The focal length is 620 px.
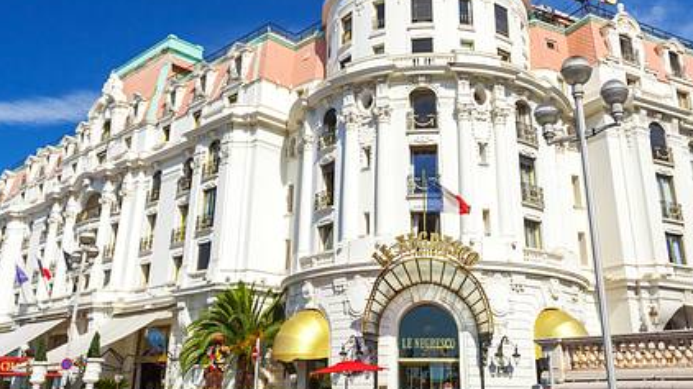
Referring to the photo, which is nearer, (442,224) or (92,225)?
(442,224)

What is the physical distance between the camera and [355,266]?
92.4ft

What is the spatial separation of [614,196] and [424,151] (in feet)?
36.5

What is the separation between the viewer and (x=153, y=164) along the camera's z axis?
4351 cm

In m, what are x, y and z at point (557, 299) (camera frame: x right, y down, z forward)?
(9.79, 4.86, 28.56)

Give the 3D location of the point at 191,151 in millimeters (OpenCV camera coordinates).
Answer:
(-9959, -2774, 40513)

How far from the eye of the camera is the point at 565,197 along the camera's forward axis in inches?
1299

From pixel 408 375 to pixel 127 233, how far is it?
23.7 meters

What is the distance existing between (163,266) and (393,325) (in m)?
17.8

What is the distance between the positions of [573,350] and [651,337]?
1.93 m

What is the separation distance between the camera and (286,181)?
37.2 metres

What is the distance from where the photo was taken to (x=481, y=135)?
29826 millimetres

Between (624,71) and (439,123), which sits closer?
(439,123)

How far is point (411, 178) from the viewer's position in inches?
1165

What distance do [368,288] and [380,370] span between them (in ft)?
11.7

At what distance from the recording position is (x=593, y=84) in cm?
3547

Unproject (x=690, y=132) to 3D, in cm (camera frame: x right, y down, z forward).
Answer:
(2063, -375, 3644)

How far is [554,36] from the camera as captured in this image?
126 ft

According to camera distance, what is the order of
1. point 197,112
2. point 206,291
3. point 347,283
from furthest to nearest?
1. point 197,112
2. point 206,291
3. point 347,283

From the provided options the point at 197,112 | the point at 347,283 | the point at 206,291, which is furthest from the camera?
the point at 197,112

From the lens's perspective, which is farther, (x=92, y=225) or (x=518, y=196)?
(x=92, y=225)

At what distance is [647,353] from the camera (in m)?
12.5

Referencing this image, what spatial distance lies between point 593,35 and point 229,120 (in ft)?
73.6
